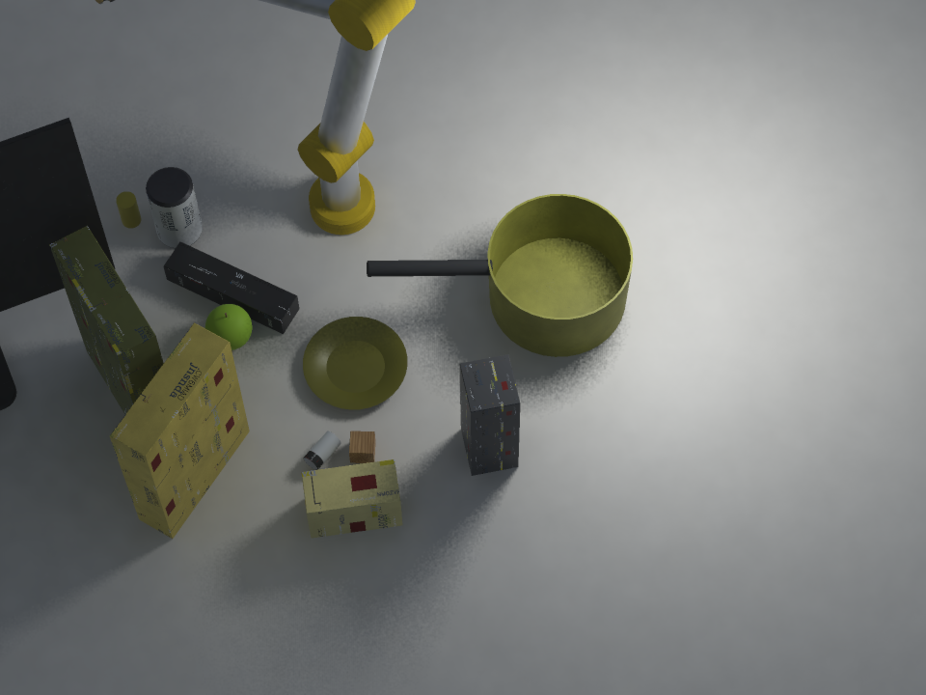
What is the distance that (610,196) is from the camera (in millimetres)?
3165

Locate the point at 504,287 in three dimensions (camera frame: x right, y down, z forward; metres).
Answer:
(0.060, -0.086, 3.092)

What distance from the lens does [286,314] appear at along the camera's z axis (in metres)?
3.04

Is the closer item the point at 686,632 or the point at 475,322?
the point at 686,632

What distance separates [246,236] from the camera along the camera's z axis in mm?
3139

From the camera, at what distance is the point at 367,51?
8.827 feet

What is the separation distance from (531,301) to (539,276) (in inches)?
1.67

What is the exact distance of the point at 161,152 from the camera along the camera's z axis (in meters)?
3.21

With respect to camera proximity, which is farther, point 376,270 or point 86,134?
point 86,134

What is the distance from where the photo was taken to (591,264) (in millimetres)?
3108

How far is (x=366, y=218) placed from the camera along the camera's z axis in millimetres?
3125

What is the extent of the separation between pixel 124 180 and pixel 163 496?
0.59 m

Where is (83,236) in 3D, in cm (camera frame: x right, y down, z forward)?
(-48.8, -14.2, 279.4)

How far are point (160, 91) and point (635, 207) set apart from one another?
733 millimetres

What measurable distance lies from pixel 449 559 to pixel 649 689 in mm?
318

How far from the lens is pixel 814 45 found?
328.6cm

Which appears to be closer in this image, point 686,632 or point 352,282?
point 686,632
